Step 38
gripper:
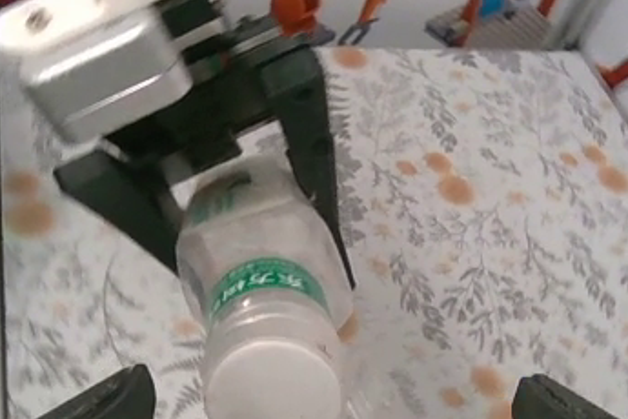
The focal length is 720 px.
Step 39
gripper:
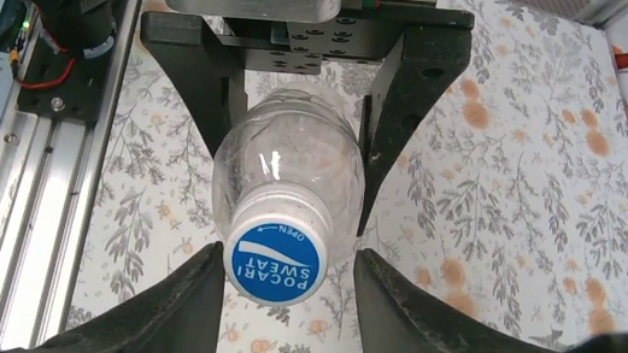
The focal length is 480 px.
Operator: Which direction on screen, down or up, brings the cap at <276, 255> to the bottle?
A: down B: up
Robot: B
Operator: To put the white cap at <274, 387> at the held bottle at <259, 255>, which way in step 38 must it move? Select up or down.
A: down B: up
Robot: B
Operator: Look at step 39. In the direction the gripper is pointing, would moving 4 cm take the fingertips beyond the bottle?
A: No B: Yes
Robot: B
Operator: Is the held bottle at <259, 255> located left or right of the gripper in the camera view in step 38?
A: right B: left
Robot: B
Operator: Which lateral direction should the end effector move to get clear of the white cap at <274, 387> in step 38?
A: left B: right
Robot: B
